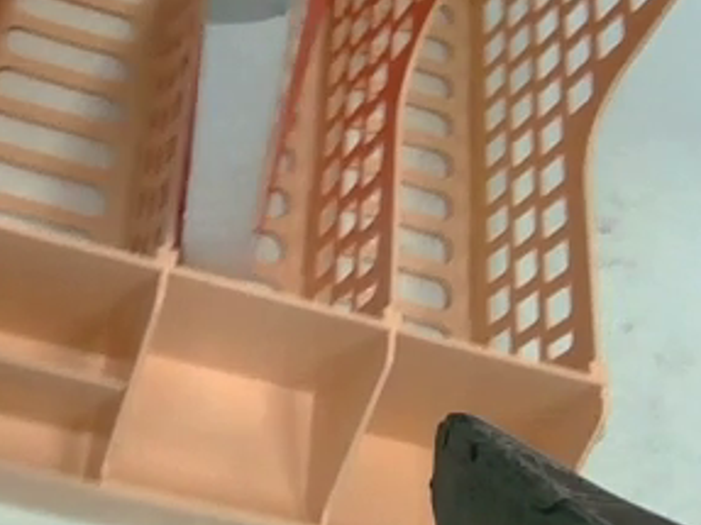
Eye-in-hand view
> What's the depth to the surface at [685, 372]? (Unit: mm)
536 millimetres.
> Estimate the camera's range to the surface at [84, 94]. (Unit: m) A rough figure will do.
0.46 metres.
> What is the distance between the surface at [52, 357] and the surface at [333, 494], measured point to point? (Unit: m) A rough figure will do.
0.11 metres.
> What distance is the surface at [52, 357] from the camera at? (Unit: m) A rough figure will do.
0.37 metres.
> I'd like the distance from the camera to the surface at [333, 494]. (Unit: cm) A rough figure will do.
38 centimetres.
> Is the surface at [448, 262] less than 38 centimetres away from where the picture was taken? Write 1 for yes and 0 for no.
0
